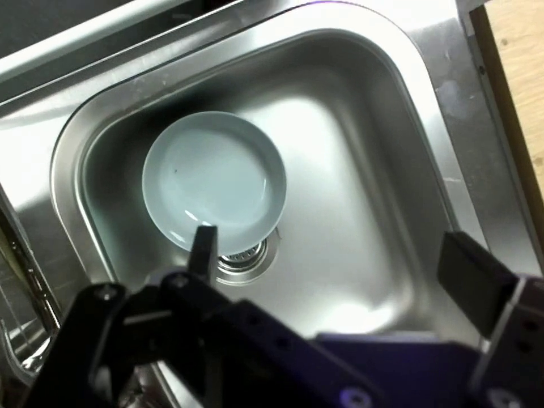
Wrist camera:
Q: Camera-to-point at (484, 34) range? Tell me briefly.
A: It's roughly 0.411 meters from the lens.
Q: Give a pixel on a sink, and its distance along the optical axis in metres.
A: (340, 238), 0.580 meters
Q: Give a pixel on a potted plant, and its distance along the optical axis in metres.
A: I can't spot any potted plant.
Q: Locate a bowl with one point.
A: (214, 175)
